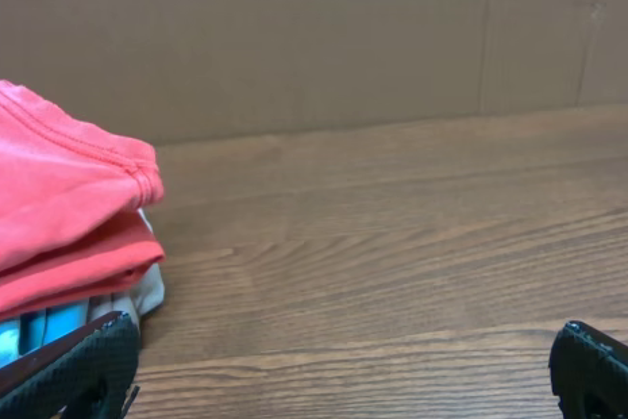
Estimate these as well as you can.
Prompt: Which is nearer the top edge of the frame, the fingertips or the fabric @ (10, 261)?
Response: the fabric @ (10, 261)

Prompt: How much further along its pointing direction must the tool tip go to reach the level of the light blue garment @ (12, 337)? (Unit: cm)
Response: 9.4 cm

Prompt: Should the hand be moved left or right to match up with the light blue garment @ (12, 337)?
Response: left

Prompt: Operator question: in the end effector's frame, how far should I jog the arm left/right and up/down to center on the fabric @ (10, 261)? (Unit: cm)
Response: 17.1 cm to the left, then 6.1 cm down

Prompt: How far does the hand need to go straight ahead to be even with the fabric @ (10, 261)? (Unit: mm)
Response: 109 mm

